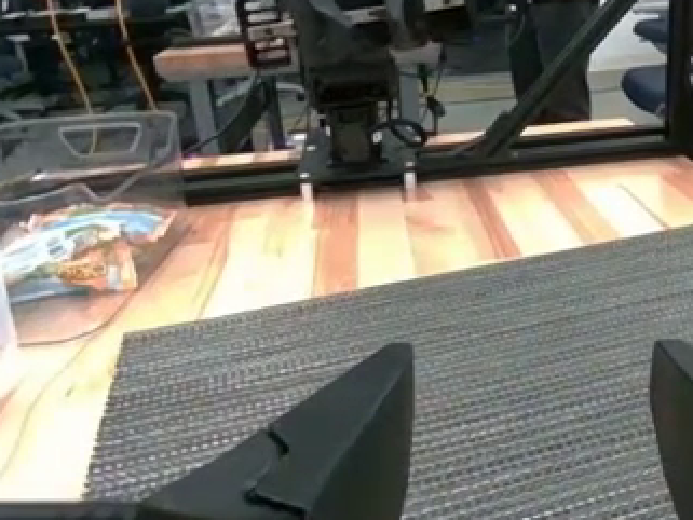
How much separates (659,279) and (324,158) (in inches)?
15.39

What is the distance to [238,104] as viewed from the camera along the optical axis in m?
2.337

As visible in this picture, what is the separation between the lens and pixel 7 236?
1.600 ft

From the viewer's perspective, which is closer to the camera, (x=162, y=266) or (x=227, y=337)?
(x=227, y=337)

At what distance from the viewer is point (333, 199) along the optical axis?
0.727m

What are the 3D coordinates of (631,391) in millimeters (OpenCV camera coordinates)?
(159, 74, 371)

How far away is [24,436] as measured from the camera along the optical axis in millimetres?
420

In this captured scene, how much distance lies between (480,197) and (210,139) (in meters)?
1.518

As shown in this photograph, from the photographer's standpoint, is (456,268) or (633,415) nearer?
(633,415)

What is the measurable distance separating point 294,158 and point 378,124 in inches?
4.82

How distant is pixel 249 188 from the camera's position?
765mm

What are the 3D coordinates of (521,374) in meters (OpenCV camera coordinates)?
(0.103, 0.068, 0.403)

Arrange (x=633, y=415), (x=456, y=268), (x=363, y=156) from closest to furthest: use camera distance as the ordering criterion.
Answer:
(x=633, y=415), (x=456, y=268), (x=363, y=156)

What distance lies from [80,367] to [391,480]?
43.1 centimetres

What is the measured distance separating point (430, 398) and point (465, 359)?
0.044 meters

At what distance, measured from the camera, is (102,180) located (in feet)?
2.402

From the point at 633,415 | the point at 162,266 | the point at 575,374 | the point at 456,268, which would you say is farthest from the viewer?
the point at 162,266

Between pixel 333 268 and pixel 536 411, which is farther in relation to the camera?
pixel 333 268

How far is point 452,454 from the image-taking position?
349 millimetres

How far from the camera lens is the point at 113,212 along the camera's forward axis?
588 millimetres

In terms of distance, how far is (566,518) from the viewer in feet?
0.974

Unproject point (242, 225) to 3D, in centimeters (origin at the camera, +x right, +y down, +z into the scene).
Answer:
(-9.4, -3.3, 69.1)

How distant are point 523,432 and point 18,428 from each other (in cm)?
28.3
